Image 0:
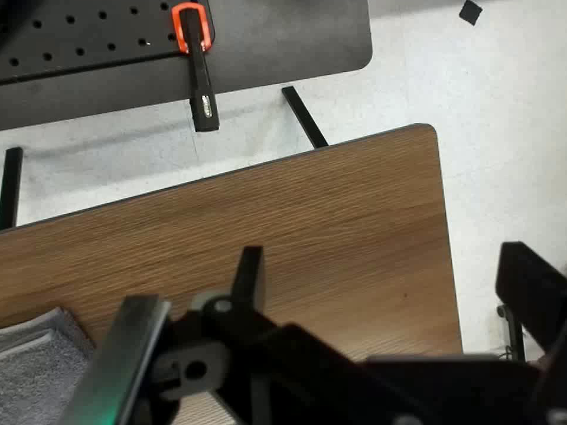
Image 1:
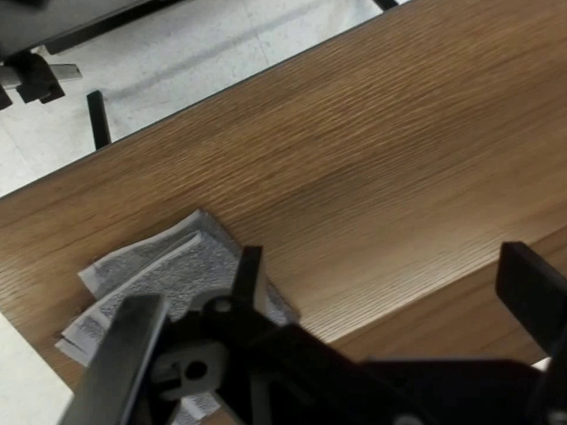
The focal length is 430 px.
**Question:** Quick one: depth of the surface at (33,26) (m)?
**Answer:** 0.325

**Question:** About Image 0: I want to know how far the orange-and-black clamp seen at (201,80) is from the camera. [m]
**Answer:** 0.389

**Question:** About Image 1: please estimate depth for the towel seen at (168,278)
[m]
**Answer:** 0.388

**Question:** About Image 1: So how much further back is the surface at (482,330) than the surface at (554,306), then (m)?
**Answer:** 0.355

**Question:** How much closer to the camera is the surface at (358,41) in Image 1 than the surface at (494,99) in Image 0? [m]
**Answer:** 0.874

